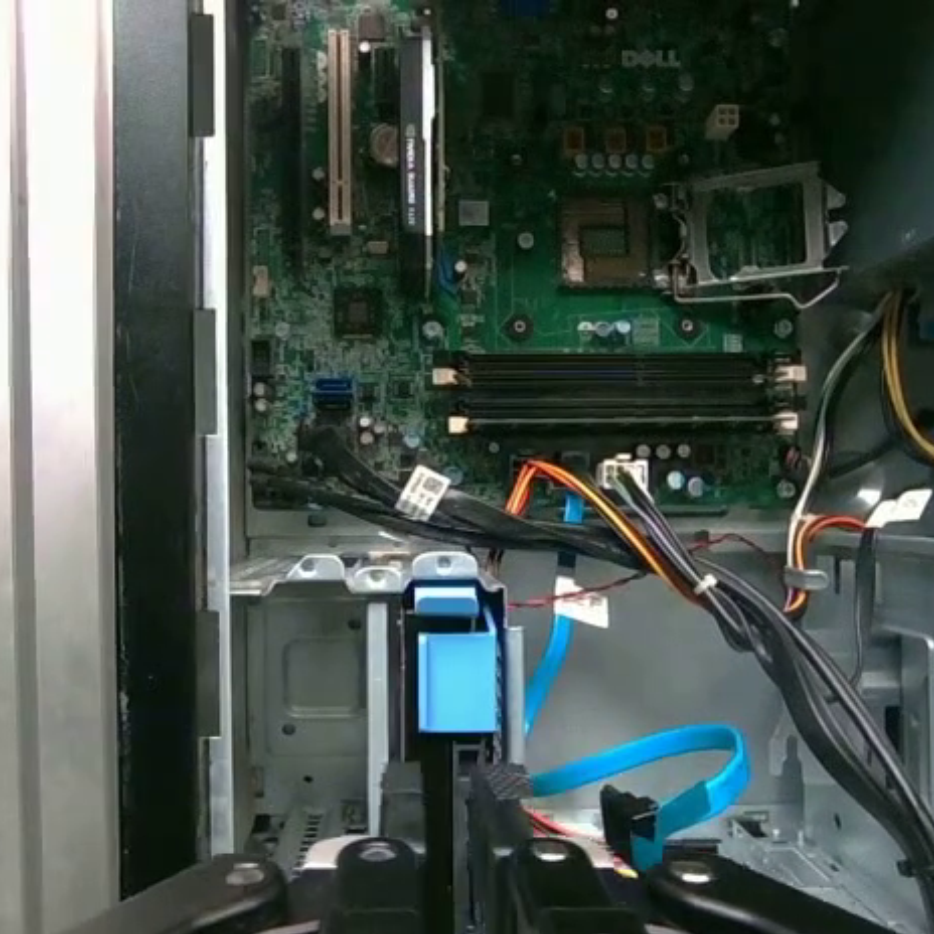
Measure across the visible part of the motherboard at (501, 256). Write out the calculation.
True span ≈ 24.6 cm
Edges: (248, 256), (824, 256)
Span in the image = 824 - 248 = 576 px
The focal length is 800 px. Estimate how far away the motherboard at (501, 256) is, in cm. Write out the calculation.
Distance = focal length * true span / span in the image = 800 * 24.6 / 576 = 34.2 cm
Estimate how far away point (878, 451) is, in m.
0.36
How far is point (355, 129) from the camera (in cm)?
34.9
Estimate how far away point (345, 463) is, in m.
0.30
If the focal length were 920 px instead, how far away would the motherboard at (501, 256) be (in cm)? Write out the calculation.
Distance = focal length * true span / span in the image = 920 * 24.6 / 576 = 39.3 cm
